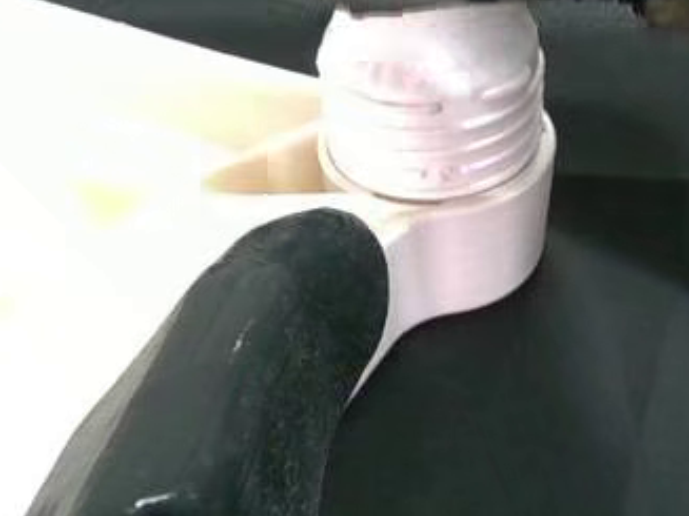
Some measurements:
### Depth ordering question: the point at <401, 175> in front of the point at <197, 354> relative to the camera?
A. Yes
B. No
B

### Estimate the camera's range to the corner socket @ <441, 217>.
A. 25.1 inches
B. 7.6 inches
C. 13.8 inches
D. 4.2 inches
B

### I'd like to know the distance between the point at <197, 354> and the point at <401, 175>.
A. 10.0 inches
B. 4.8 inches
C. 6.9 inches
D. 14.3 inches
B

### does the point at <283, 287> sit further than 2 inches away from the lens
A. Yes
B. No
A

